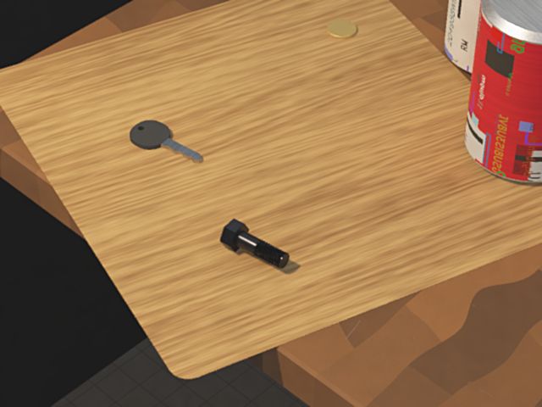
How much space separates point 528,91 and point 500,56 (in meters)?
0.026

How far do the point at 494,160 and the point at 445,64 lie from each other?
0.115 m

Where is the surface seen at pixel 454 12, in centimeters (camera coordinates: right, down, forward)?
(11.6, -12.1, 99.7)

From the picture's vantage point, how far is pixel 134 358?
1.895m

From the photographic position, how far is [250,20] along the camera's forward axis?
1.060 m

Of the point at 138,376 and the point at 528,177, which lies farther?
the point at 138,376

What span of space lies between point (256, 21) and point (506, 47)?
23.2 cm

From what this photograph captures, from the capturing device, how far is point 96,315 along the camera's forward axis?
1.817 metres

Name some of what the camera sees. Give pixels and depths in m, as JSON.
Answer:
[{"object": "key", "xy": [158, 139], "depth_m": 0.963}]

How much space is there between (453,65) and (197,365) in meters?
0.305

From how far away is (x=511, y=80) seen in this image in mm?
891

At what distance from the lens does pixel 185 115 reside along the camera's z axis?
98.5 cm

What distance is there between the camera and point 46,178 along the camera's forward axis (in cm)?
94.2

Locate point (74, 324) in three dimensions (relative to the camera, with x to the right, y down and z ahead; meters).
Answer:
(-0.224, 0.138, 1.793)

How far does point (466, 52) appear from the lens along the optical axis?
3.294ft

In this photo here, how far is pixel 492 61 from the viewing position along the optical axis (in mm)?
895

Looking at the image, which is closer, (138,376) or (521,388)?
(521,388)
